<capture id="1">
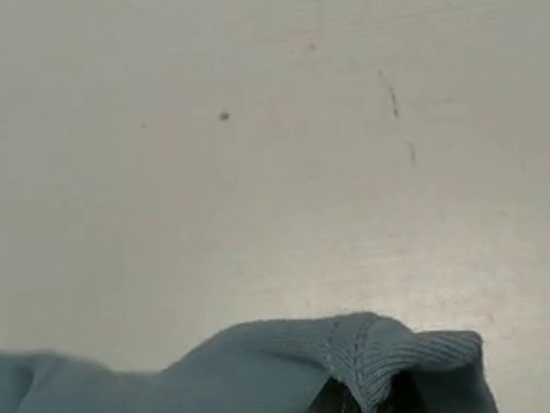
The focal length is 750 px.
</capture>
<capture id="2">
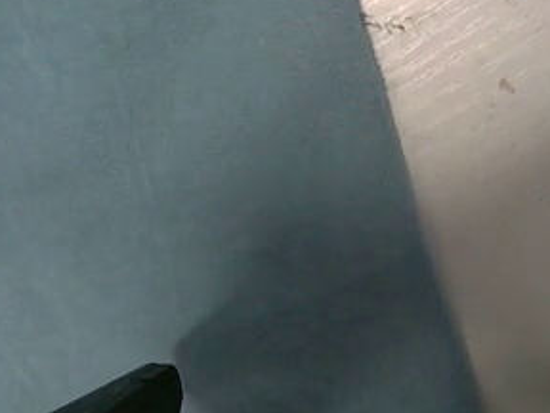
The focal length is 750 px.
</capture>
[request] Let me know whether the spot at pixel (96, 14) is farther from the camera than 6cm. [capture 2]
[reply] yes
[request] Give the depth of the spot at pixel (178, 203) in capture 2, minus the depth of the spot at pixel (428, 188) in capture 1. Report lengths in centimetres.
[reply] -32cm
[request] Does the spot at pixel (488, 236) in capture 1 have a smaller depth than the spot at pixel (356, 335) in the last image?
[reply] no
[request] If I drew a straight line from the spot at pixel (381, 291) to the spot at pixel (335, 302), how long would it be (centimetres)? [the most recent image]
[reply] 1cm
